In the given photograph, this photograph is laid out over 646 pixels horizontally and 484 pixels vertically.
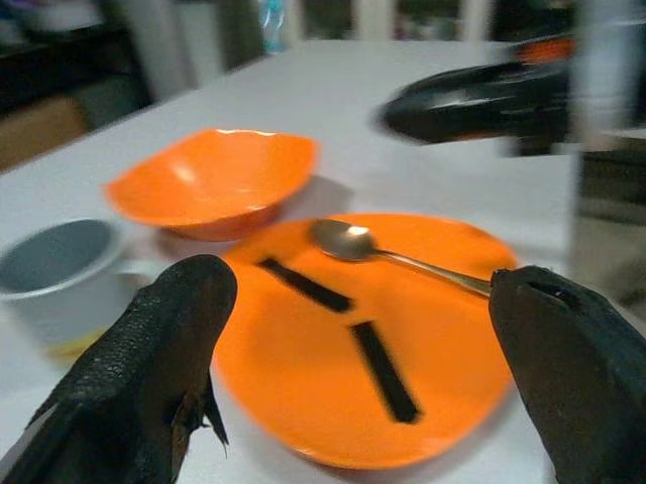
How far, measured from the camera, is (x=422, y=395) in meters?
0.23

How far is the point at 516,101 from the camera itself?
181mm

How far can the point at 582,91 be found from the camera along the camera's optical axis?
6.58 inches

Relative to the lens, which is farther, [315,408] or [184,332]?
[315,408]

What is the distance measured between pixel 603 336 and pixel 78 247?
302 mm

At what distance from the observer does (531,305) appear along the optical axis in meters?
0.08

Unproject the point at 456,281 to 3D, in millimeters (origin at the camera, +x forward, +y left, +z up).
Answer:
(292, -93, -28)

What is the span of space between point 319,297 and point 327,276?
24mm

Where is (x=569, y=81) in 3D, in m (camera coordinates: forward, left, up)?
(0.168, -0.100, 0.066)

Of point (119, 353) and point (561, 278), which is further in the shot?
point (561, 278)

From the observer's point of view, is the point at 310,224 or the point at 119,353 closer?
the point at 119,353

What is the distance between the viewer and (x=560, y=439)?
2.93 inches

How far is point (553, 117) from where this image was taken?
179 millimetres

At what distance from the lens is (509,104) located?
0.600 ft

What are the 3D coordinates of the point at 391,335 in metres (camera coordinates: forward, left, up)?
(0.268, -0.043, -0.060)

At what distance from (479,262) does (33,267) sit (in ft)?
1.00

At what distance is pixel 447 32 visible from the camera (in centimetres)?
107.6

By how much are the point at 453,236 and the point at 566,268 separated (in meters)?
0.09

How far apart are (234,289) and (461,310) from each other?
20.9 cm

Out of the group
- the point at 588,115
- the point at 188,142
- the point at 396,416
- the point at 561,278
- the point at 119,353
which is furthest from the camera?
the point at 188,142

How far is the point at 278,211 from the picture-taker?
38.2 centimetres

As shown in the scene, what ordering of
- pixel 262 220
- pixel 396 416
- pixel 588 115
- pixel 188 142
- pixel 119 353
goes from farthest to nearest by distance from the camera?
pixel 188 142 → pixel 262 220 → pixel 396 416 → pixel 588 115 → pixel 119 353

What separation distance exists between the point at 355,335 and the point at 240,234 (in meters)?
0.14
